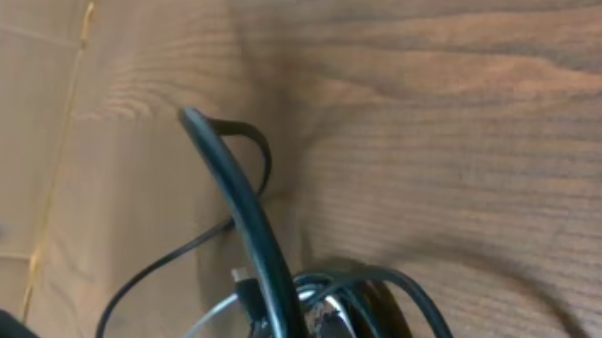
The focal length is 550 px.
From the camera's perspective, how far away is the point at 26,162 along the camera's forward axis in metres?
0.93

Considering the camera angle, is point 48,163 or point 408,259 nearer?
point 408,259

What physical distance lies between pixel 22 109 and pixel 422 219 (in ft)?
2.93

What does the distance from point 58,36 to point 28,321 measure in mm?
487

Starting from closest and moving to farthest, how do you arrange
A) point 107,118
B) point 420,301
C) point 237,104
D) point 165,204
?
point 420,301 → point 237,104 → point 165,204 → point 107,118

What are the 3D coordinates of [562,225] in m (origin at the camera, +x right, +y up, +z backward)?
(0.075, -0.016, -0.159)

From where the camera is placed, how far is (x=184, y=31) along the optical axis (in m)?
0.49

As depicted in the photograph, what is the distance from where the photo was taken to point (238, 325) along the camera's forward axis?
1.008 feet

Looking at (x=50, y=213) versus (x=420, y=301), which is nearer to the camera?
(x=420, y=301)

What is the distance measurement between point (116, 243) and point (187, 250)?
0.618 ft

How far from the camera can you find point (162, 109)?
504mm

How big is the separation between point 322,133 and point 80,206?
54.7 centimetres

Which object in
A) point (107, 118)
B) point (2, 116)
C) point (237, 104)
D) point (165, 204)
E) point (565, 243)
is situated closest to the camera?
point (565, 243)

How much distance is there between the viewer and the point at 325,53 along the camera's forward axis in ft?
0.93

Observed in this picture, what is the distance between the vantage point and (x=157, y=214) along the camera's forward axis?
45.8 centimetres

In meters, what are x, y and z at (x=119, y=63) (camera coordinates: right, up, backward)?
(-0.227, 0.132, -0.686)

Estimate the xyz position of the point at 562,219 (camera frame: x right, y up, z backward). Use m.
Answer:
(0.075, -0.015, -0.159)

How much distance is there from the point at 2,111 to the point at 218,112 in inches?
26.98

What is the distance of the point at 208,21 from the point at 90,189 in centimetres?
34.6

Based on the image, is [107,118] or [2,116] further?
[2,116]

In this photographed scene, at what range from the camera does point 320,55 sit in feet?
0.95

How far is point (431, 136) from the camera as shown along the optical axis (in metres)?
0.21

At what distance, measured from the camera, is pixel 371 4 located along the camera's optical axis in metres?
0.26
